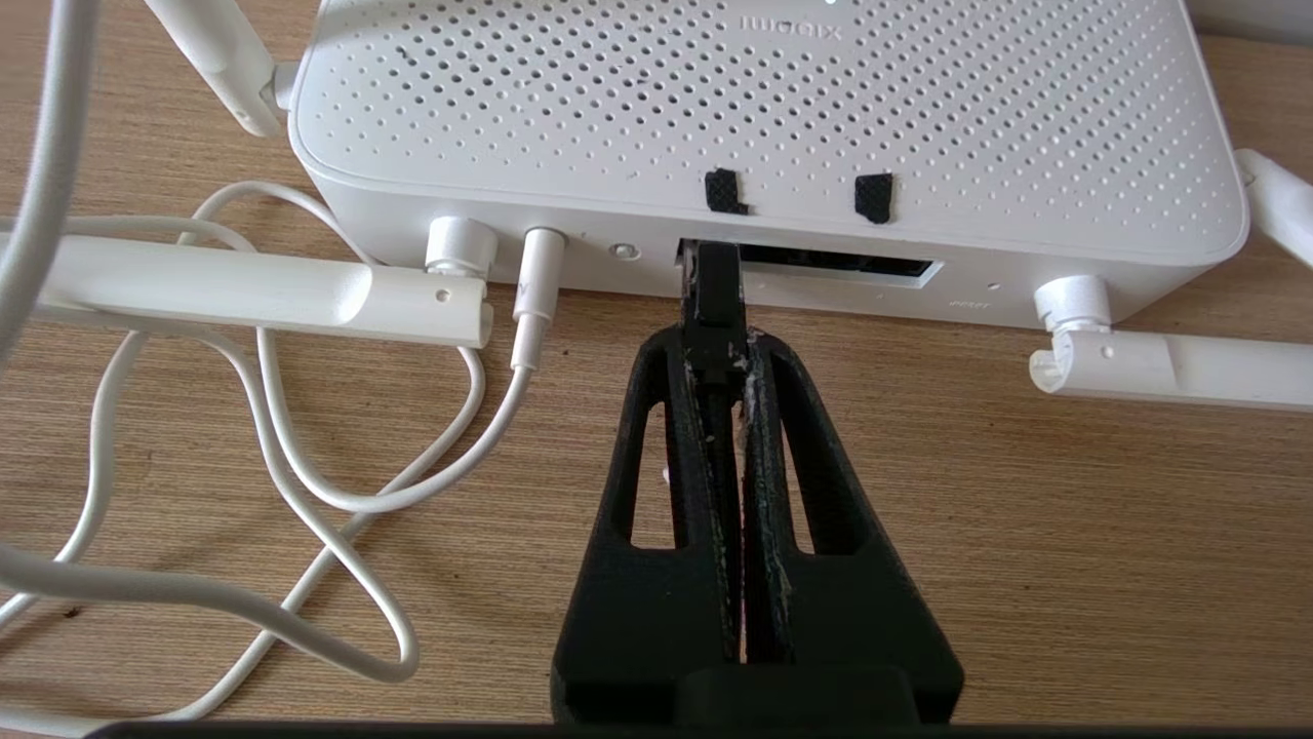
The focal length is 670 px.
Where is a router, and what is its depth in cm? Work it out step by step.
Location: (964, 150)
Edges: (304, 164), (1235, 164)
Size in pixels = 1235 - 304 = 931 px
Actual size ≈ 19.3 cm
Distance = focal length * actual size / size in pixels = 670 * 19.3 / 931 = 13.9 cm
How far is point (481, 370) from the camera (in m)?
0.141
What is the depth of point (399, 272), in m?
0.127
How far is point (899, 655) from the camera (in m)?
0.072
